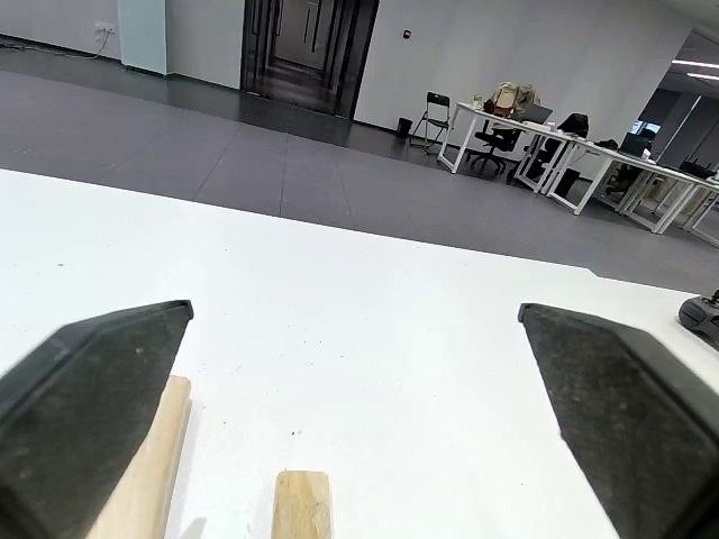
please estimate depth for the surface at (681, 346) approximately 38.0 centimeters
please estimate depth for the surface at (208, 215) approximately 35.1 centimeters
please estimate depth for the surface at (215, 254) approximately 29.9 centimeters
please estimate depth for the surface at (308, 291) approximately 29.0 centimeters
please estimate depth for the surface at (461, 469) approximately 19.1 centimeters
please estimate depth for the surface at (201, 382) approximately 19.5 centimeters
